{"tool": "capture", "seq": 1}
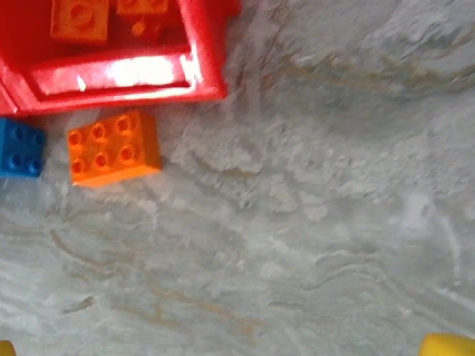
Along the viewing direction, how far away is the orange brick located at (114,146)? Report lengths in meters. 0.234 meters
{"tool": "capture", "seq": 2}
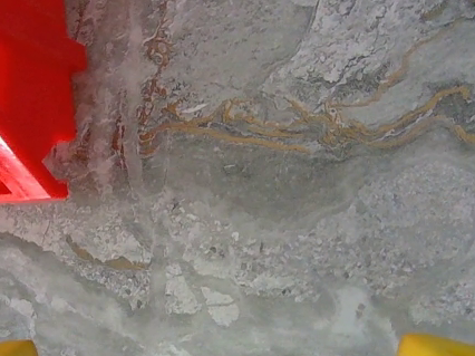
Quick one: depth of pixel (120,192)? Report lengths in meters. 0.175 meters
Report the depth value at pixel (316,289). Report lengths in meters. 0.155 meters
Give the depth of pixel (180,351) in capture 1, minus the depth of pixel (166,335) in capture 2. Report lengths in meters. 0.060 meters
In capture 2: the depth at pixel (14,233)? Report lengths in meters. 0.187 meters
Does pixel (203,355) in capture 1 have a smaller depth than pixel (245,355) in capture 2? Nope
